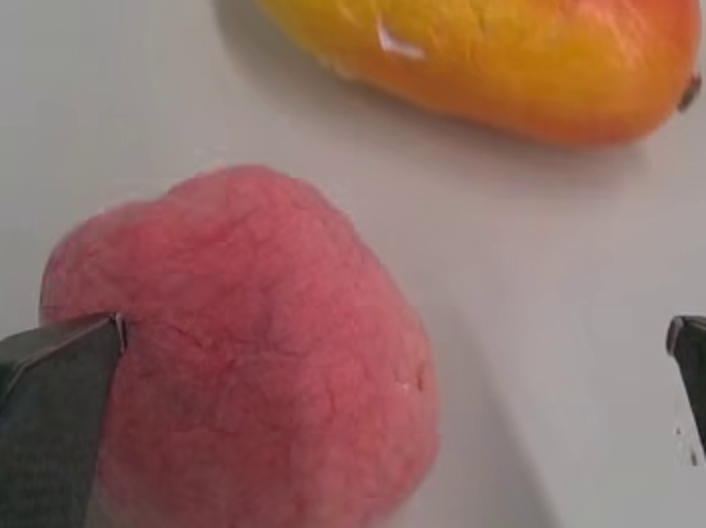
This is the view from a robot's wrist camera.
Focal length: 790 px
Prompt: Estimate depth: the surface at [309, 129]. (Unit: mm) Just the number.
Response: 189

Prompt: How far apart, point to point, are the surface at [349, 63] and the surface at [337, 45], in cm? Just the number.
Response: 0.5

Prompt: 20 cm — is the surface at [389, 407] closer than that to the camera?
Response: yep

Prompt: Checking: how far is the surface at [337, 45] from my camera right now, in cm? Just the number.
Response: 17.3

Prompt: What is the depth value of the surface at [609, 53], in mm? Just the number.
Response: 161

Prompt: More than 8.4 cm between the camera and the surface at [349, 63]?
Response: yep

